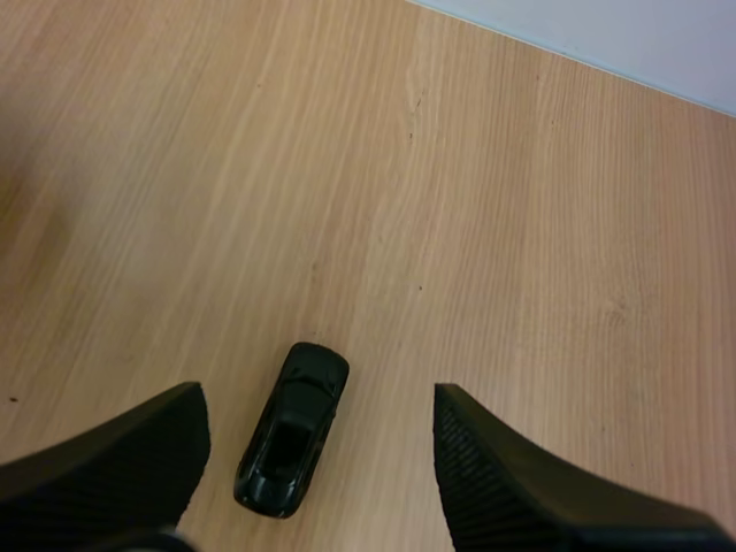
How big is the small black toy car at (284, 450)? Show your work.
Actual size ~ 6.6 cm
Edges: (257, 512), (329, 350)
Size in the image = sqrt((329 - 257)**2 + (512 - 350)**2) = 177 px
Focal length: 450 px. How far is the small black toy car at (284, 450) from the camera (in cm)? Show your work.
Depth = focal length * actual size / size in the image = 450 * 6.6 / 177 = 16.8 cm
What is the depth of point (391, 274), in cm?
22.0
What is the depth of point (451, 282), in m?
0.225
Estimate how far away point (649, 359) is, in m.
0.237
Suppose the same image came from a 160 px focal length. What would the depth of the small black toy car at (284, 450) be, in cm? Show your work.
Depth = focal length * actual size / size in the image = 160 * 6.6 / 177 = 6.0 cm
